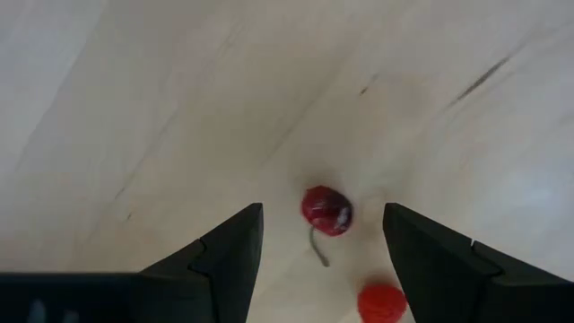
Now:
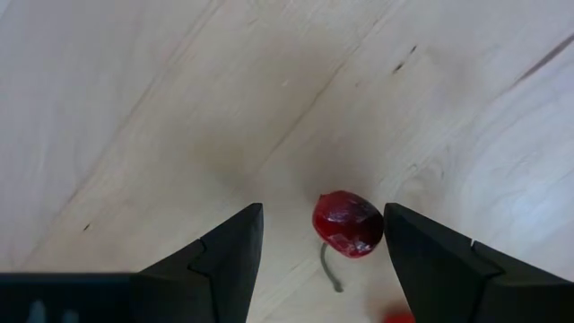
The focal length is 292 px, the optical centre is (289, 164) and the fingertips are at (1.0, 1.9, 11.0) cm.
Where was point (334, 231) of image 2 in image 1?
[317, 216]
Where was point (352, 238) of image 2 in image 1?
[331, 221]
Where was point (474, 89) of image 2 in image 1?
[422, 107]
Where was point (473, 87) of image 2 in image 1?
[421, 106]
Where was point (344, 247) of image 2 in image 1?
[325, 228]
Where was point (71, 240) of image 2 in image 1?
[116, 227]
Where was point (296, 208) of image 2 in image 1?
[288, 199]
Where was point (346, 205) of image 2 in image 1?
[325, 196]
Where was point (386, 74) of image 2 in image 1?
[355, 94]
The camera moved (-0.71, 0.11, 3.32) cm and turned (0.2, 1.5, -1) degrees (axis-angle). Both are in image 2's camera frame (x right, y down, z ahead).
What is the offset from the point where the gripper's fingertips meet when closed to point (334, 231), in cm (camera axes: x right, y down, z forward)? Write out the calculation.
Same point in image 1: (317, 216)
Lens distortion: small
With the camera's turn undone = (317, 216) rotated by (-0.2, -1.5, 1) degrees = (308, 217)
Parallax in x = 308 − 334 = -26 px
Pixels from centre = 308 − 289 = 19 px
Depth = (focal length × move right − pixels from centre × move ahead) / parallax = (292 × (-0.71) − 19 × 3.32) / (-26) = (-207.32 − 63.08) / (-26) = -270.4 / (-26) = 10.4 cm
Right of the camera = (x − centre x) × depth / focal length = (334 − 289) × 10.4 / 292 = 1.6 cm
Down from the camera = (y − centre y) × depth / focal length = (231 − 164) × 10.4 / 292 = 2.4 cm
From the fingertips = (right, down, depth) − fingertips = (1.6, 2.4, 10.4) − (1.0, 1.9, 11.0) = (0.6, 0.5, -0.6) cm
Is that point where the fingertips would close? yes
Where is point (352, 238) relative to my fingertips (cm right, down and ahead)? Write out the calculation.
Same point in image 1: (331, 221)
Lens distortion: small
With the camera's turn undone = (331, 221) rotated by (-0.2, -1.5, 1) degrees = (322, 223)
Parallax in x = 322 − 352 = -30 px
Pixels from centre = 322 − 289 = 33 px
Depth = (focal length × move right − pixels from centre × move ahead) / parallax = (292 × (-0.71) − 33 × 3.32) / (-30) = (-207.32 − 109.56) / (-30) = -316.88 / (-30) = 10.6 cm
Right of the camera = (x − centre x) × depth / focal length = (352 − 289) × 10.6 / 292 = 2.3 cm
Down from the camera = (y − centre y) × depth / focal length = (238 − 164) × 10.6 / 292 = 2.7 cm
From the fingertips = (right, down, depth) − fingertips = (2.3, 2.7, 10.6) − (1.0, 1.9, 11.0) = (1.3, 0.8, -0.4) cm
Is that point where the fingertips would close? yes
